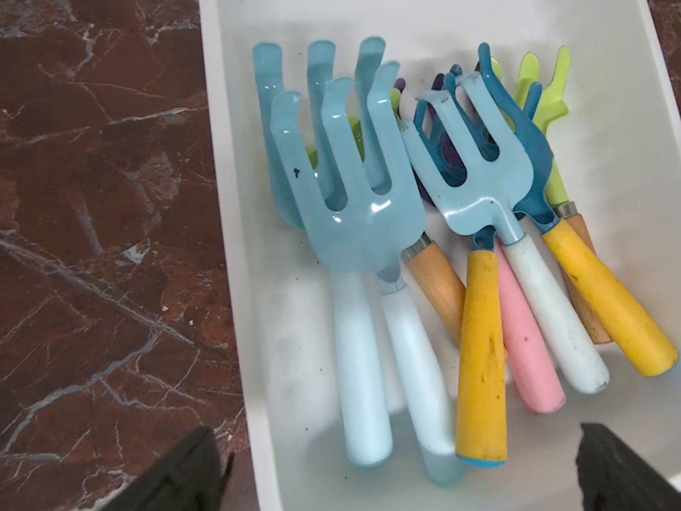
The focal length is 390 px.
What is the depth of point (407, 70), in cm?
26.6
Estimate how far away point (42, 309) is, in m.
0.199
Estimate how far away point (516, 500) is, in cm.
18.3
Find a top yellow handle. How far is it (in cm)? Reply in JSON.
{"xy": [483, 338], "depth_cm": 20.4}
